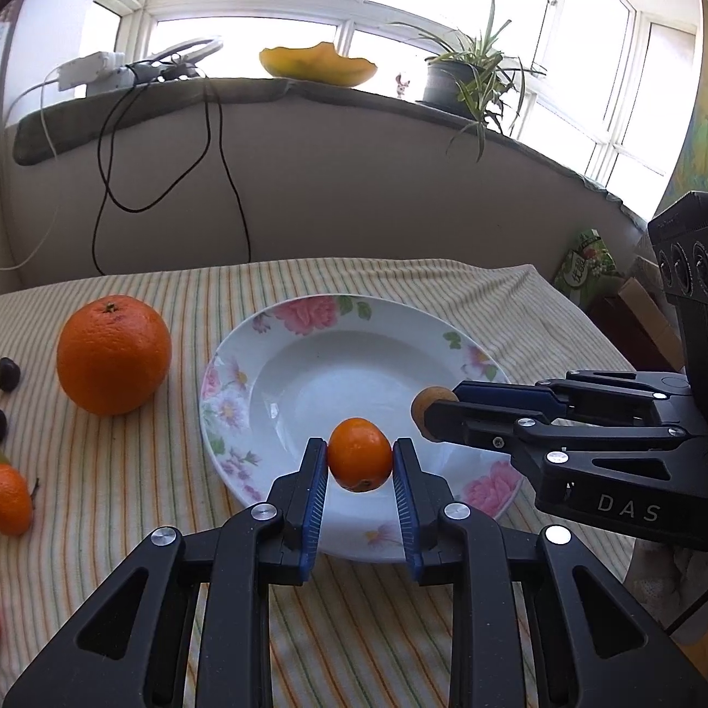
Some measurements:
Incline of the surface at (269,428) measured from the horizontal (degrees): 33°
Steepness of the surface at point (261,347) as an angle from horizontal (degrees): 35°
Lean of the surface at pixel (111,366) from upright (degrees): 31°
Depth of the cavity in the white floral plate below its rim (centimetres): 3.0 cm
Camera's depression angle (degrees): 42°
